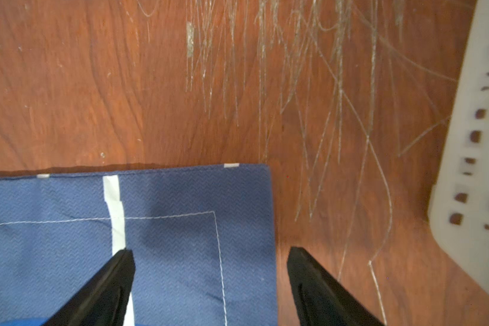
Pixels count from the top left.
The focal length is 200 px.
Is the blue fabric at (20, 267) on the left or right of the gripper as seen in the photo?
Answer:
Hmm, left.
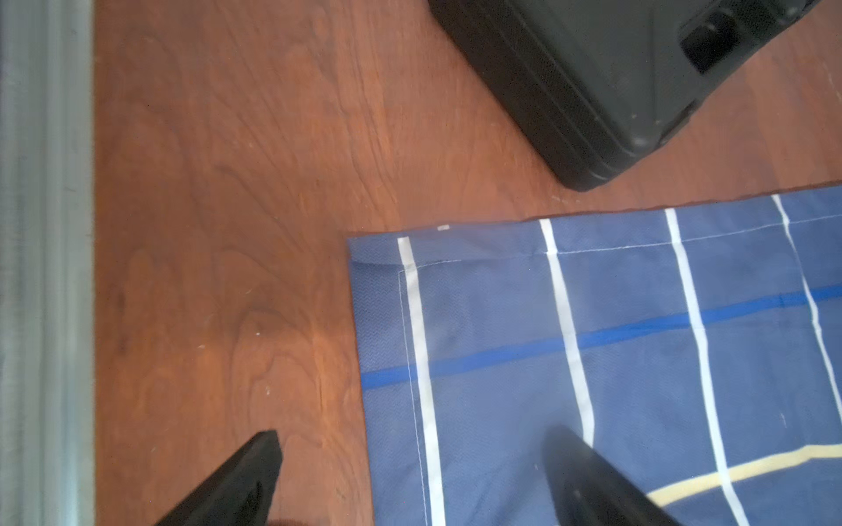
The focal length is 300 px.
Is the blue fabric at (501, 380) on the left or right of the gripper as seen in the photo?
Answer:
Hmm, right.
